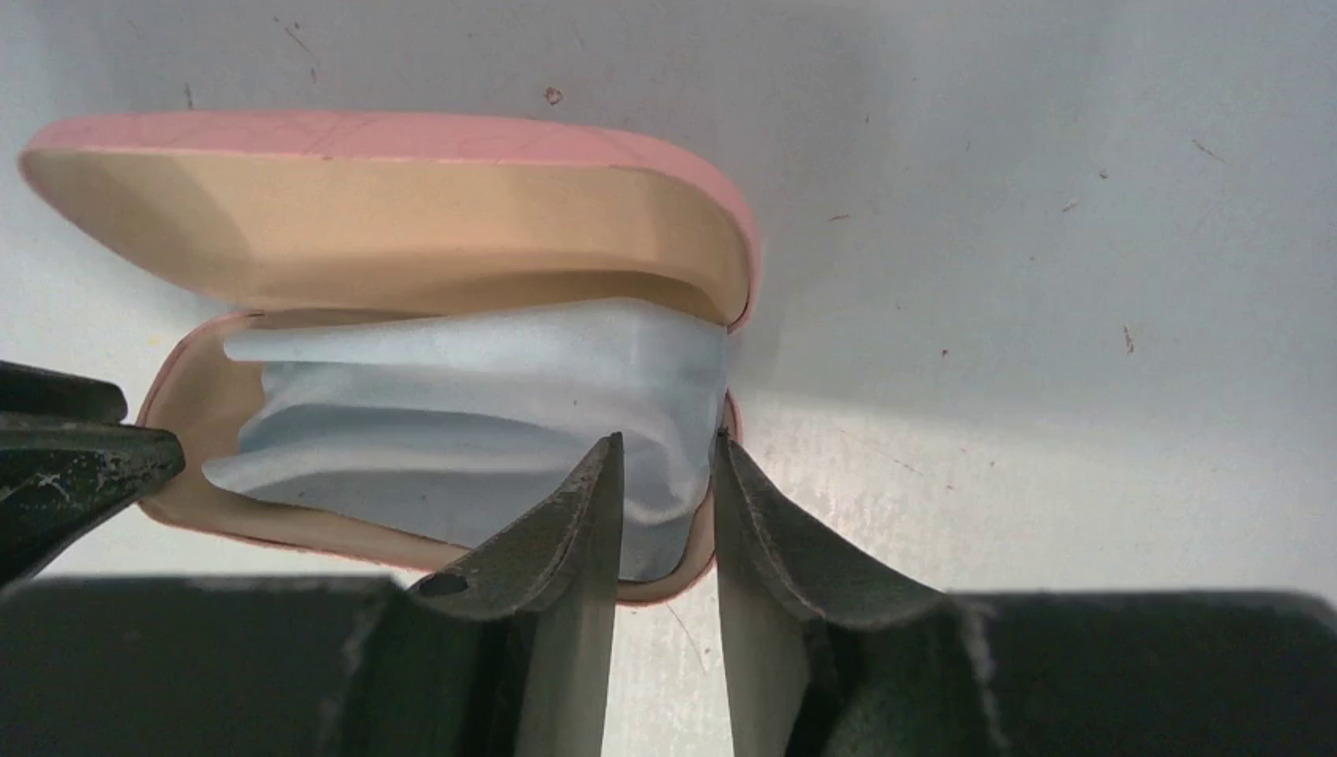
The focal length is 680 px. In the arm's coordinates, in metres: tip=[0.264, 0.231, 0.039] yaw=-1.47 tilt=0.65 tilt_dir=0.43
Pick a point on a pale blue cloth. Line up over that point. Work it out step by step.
Pale blue cloth: pixel (475, 418)
Where the gripper would land: (675, 442)
Error right in the picture ~ -0.053 m
Error up in the picture ~ 0.000 m
Picture right, in the arm's axes = (cos(yaw), sin(yaw)) = (cos(-1.47), sin(-1.47)) = (0.101, -0.995)
Picture up, in the arm's axes = (-sin(yaw), cos(yaw)) = (0.995, 0.101)
Move = error right * picture right + error up * picture up = -0.053 * (0.101, -0.995) + 0.000 * (0.995, 0.101) = (-0.005, 0.053) m
Target = tip + move = (0.264, 0.231) + (-0.005, 0.053) = (0.259, 0.284) m
Length of the move = sqrt((-0.005)**2 + 0.053**2) = 0.053 m
Lined up before moving (within 0.02 m)? 0.053 >= 0.02, so no
